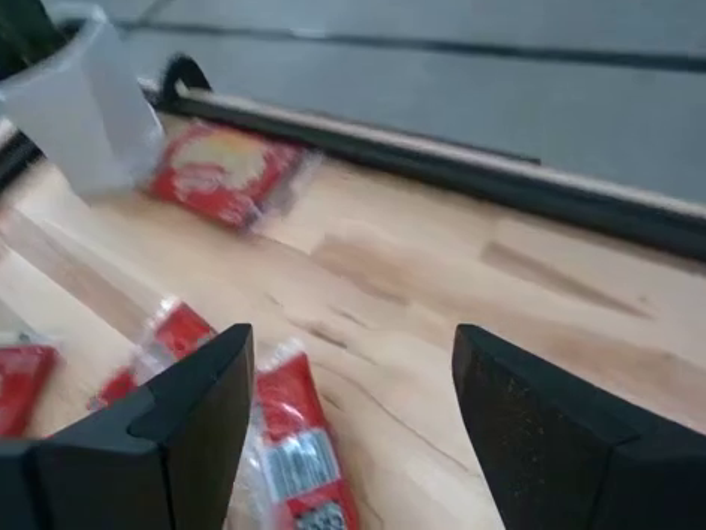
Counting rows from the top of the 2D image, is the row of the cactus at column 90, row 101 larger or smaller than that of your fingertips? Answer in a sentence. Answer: The row number is smaller for the cactus at column 90, row 101.
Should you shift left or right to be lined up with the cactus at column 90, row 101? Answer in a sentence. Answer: The cactus at column 90, row 101 is positioned to the gripper's left.
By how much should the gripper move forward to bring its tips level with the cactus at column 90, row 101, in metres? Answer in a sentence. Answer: In the gripper's forward direction, the gap from the tips to the cactus at column 90, row 101 measures 0.372 metres.
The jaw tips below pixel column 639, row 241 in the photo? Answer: Yes.
